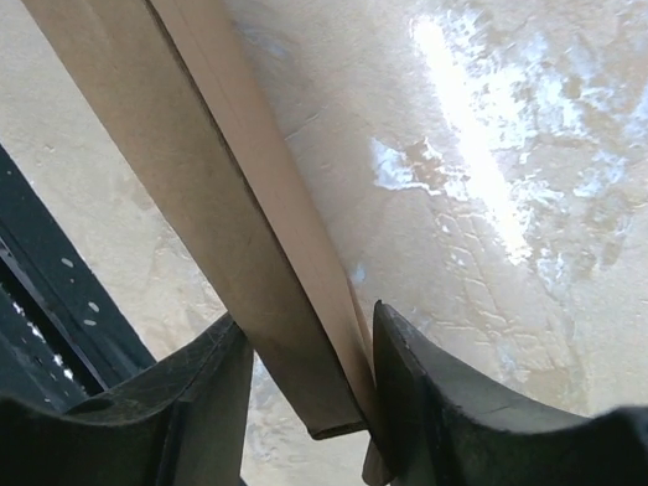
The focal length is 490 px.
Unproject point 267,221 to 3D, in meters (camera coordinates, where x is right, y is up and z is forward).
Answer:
(-0.012, 0.005, 0.103)

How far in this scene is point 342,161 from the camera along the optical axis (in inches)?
7.77

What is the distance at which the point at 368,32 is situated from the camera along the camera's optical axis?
18.1cm

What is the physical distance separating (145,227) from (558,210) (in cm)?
17.3

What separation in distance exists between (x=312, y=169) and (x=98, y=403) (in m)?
0.141

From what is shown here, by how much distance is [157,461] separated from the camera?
60 mm

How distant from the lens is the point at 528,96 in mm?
185

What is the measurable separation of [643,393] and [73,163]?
0.274 m

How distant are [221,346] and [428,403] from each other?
47 millimetres

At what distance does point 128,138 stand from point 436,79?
128 millimetres

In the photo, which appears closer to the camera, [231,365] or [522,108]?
[231,365]

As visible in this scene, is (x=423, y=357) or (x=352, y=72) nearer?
(x=423, y=357)

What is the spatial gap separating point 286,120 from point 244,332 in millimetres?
103

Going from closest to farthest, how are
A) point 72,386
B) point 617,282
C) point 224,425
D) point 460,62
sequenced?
1. point 224,425
2. point 460,62
3. point 617,282
4. point 72,386

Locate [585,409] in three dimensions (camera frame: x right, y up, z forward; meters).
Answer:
(0.123, -0.079, 0.228)

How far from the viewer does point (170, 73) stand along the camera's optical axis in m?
0.088

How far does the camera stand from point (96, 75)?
0.290 feet

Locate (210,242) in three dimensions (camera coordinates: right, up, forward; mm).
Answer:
(-25, 0, 107)

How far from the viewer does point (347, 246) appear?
209 millimetres

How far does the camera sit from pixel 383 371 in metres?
0.119

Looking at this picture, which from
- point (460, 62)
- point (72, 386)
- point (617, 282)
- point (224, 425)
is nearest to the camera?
point (224, 425)

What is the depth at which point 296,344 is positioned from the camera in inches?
4.73
